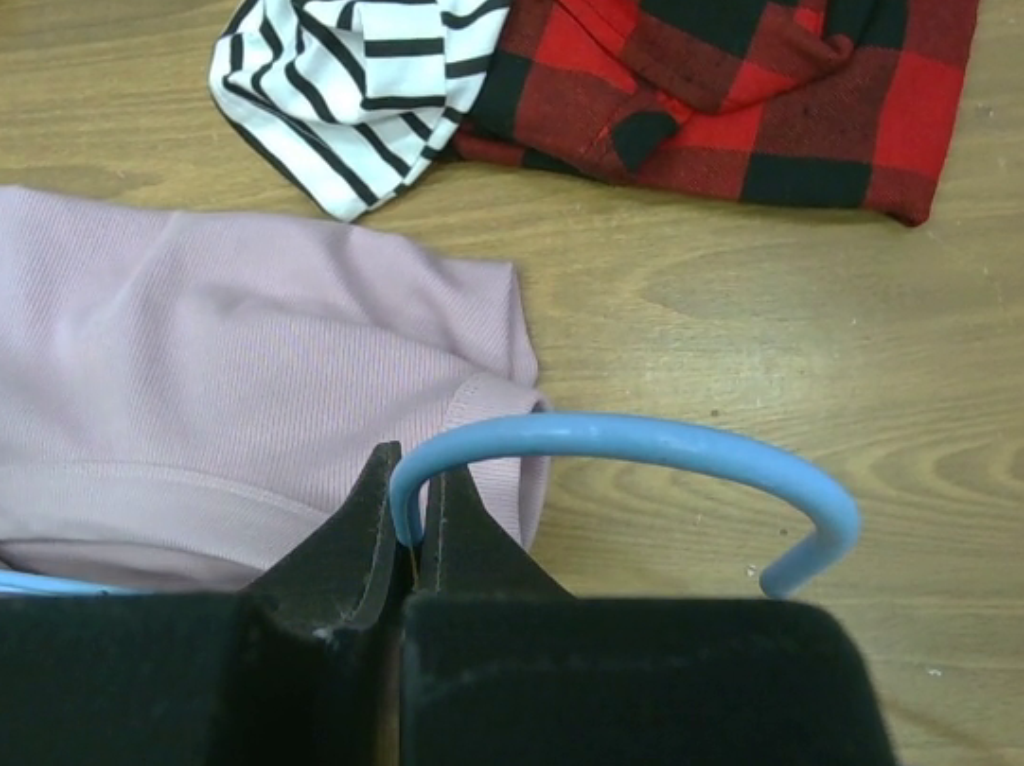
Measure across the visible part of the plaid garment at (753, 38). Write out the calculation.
Real size: about 15.7 cm
Endpoints: (514, 5), (964, 68)
Size in the image = sqrt((964 - 514)^2 + (68 - 5)^2) = 454 px
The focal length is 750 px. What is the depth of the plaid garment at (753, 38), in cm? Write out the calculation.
Depth = focal length * real size / size in the image = 750 * 15.7 / 454 = 25.9 cm
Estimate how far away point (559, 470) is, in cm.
27.1
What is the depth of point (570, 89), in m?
0.254
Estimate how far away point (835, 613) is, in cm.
25.1
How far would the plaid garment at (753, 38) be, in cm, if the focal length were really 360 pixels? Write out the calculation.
Depth = focal length * real size / size in the image = 360 * 15.7 / 454 = 12.4 cm
